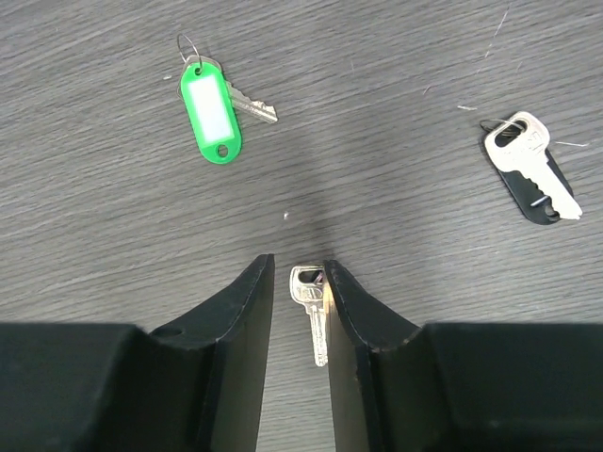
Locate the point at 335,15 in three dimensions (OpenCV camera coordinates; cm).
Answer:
(1.5, -9.6, 16.7)

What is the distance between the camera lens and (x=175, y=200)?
0.19m

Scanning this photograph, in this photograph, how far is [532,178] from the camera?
15.7 cm

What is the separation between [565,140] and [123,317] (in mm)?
231

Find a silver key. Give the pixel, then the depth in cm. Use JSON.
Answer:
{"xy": [313, 306], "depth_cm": 18.0}

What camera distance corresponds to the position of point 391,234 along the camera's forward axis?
173 mm

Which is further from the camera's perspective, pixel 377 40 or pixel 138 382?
pixel 377 40

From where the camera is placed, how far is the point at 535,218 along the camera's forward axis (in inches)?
6.35

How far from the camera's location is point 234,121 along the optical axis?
0.18 m

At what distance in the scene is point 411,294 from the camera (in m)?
0.17

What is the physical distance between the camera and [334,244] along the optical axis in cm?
17.7

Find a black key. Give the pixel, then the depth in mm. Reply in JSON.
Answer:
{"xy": [531, 174], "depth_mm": 157}

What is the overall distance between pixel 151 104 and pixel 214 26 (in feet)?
0.16

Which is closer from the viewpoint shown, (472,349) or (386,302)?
(472,349)

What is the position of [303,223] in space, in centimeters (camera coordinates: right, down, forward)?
(0.0, -0.1, 17.9)

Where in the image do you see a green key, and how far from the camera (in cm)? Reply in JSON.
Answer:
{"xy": [210, 109], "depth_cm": 17.6}

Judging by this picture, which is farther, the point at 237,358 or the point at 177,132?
the point at 177,132

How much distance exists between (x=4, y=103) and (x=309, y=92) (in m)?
0.17

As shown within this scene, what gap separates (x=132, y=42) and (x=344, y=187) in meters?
0.13

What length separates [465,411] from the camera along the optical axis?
0.03 metres
